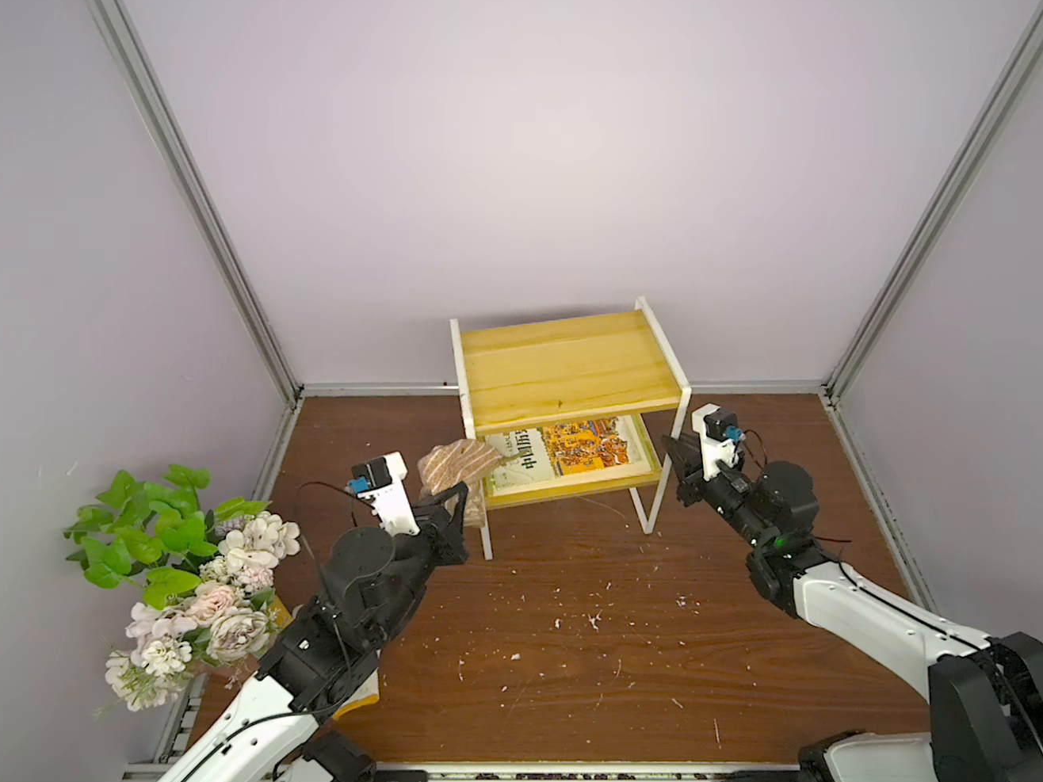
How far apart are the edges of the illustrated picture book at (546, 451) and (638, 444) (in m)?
0.15
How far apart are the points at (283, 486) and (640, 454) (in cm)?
68.1
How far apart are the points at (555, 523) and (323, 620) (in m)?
0.53
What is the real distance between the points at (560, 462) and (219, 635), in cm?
50.3
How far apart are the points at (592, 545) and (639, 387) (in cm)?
33.7
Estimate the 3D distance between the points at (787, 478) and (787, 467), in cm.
1.7
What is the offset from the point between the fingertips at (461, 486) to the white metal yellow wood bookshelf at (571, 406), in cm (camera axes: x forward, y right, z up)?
4.8, 13.9, 10.0
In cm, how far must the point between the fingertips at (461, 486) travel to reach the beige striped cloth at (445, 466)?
4.0
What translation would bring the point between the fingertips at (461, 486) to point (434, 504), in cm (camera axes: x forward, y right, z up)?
-6.6, -2.2, -1.5
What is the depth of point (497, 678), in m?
0.86
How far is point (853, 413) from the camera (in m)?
1.23
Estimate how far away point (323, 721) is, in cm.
52.5
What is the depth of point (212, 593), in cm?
63.4
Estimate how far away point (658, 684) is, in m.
0.86
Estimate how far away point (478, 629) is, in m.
0.91
